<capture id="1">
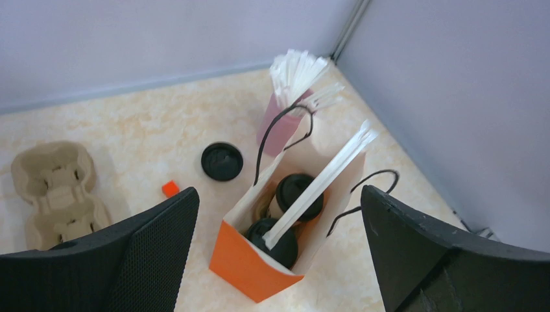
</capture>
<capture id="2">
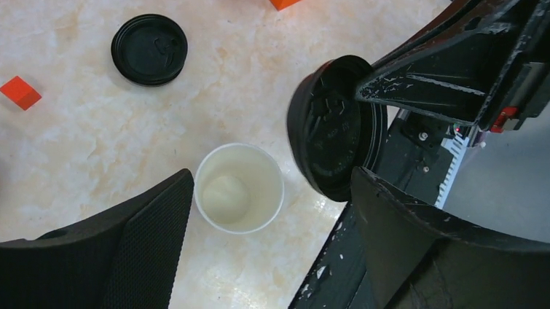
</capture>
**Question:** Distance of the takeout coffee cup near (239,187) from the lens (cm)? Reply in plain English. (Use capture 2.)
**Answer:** The distance from the camera to the takeout coffee cup near (239,187) is 41.6 cm.

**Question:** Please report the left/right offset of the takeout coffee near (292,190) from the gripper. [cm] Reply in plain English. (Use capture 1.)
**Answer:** The TCP must translate sideways to align with the takeout coffee near (292,190), by 2.2 cm to the right.

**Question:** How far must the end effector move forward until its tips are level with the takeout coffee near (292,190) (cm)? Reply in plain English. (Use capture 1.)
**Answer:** Moving straight along its axis, the tool tip reaches the level of the takeout coffee near (292,190) after 19.4 cm.

